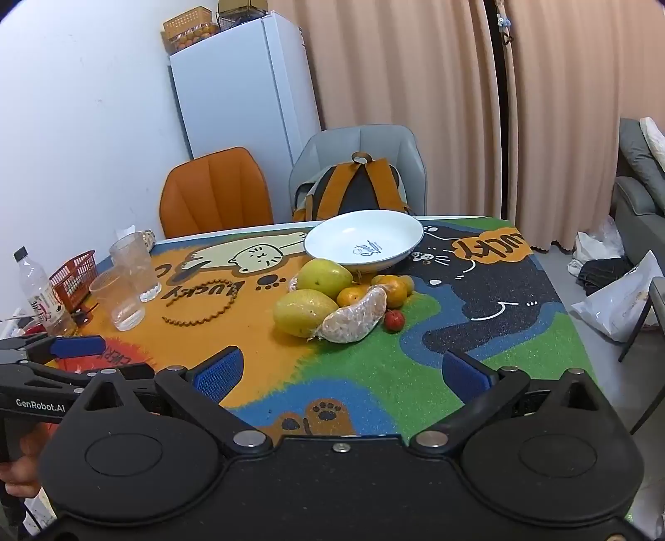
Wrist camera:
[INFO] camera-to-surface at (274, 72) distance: 1.0m
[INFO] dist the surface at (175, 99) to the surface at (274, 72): 0.5m
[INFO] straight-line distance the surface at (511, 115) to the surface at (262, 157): 1.3m
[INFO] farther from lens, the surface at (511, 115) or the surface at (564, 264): the surface at (564, 264)
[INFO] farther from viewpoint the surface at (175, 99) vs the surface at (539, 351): the surface at (175, 99)
